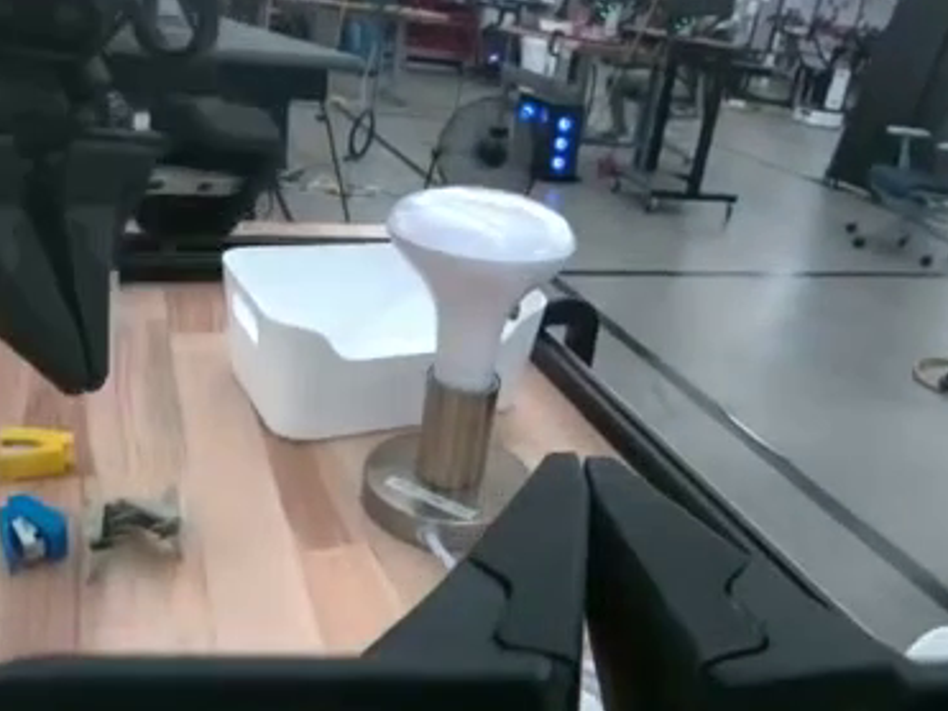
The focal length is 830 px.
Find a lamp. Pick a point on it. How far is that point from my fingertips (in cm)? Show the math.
Where the fingertips would meet: at (585, 489), depth ~ 10.9 cm
Lamp: at (484, 239), depth ~ 38.7 cm
Ahead = object depth - fingertip depth = 38.7 - 10.9 = 27.8 cm
Right of the fingertips ~ -2.0 cm
Down from the fingertips ~ -6.9 cm
Distance = sqrt(ahead**2 + right**2 + down**2) = sqrt(27.8**2 + (-2.0)**2 + (-6.9)**2) = 28.7 cm
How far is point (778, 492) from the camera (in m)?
2.249
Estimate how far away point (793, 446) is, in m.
2.498
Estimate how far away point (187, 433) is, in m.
0.499
